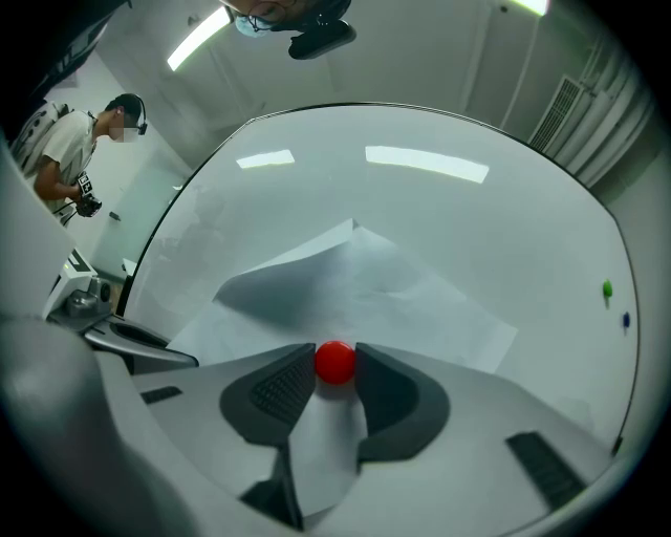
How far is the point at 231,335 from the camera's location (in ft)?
0.420

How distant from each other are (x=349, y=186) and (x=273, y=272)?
115mm

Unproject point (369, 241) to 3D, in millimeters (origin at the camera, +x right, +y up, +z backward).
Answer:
(27, 20, -125)

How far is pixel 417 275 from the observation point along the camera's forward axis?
110 mm

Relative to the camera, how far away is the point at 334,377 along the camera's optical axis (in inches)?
4.02

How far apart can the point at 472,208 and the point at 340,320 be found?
16.2 cm

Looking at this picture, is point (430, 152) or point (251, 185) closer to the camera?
point (430, 152)

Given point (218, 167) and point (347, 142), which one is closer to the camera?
point (347, 142)

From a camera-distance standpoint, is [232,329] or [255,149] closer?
[232,329]

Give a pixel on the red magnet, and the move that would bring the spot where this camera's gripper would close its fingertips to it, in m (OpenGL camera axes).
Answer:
[337,361], offset (0.008, -0.015, 0.003)

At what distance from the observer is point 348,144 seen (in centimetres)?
18.8

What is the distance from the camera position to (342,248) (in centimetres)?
13.4

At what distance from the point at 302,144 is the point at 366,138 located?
9.9cm

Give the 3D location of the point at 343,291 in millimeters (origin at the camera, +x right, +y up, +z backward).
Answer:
(6, -20, -125)

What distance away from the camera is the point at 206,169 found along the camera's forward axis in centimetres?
27.2

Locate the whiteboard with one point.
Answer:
(493, 209)

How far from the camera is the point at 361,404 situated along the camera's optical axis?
0.282ft

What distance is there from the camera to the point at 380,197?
0.142 m

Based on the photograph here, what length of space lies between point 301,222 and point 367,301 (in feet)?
0.310
